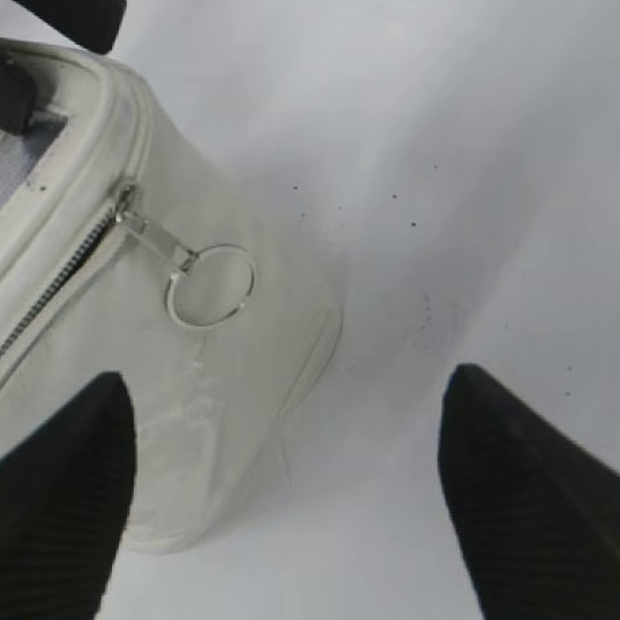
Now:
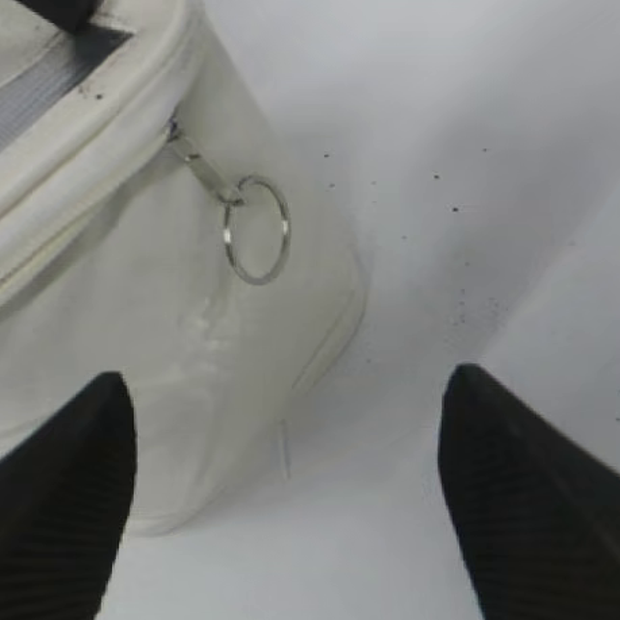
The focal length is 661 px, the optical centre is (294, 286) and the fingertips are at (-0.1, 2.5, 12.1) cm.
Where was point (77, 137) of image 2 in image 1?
[29, 227]
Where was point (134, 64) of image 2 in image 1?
[68, 154]
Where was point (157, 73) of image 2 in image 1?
[87, 160]
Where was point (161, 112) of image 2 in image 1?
[96, 195]
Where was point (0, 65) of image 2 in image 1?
out of view
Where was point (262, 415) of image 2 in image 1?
[259, 432]
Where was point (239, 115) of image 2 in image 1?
[185, 179]
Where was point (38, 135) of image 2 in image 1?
out of view
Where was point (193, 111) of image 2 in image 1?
[137, 185]
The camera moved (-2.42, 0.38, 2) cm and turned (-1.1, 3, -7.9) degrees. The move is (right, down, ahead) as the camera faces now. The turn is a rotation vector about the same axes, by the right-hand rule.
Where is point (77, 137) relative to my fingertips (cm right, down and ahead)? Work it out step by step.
In image 1: (29, 227)
Lens distortion: small
With the camera's turn undone = (29, 227) rotated by (1.1, -3, 7.9) degrees = (-1, 174)
Parallax in x = -1 - 77 = -78 px
Pixels from centre = -1 - 294 = -295 px
Depth = (focal length * move right - pixels from centre * move ahead) / parallax = (661 * (-2.42) - (-295) * 2) / (-78) = (-1599.62 - (-590)) / (-78) = -1009.62 / (-78) = 12.9 cm
Right of the camera = (x - centre x) * depth / focal length = (77 - 294) * 12.9 / 661 = -4.2 cm
Down from the camera = (y - centre y) * depth / focal length = (137 - 286) * 12.9 / 661 = -2.9 cm
From the fingertips = (right, down, depth) - fingertips = (-4.2, -2.9, 12.9) - (-0.1, 2.5, 12.1) = (-4.1, -5.4, 0.8) cm
Between the fingers? no
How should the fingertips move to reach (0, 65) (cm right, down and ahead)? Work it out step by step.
In image 1: out of view, so can't triangulate
Depth by eye: about 18.0 cm
Right of the camera: about -7.9 cm
Down from the camera: about -5.9 cm
From the fingertips = (right, down, depth) - fingertips = (-7.9, -5.9, 18.0) - (-0.1, 2.5, 12.1) = (-7.8, -8.4, 5.9) cm
Between the fingers? no
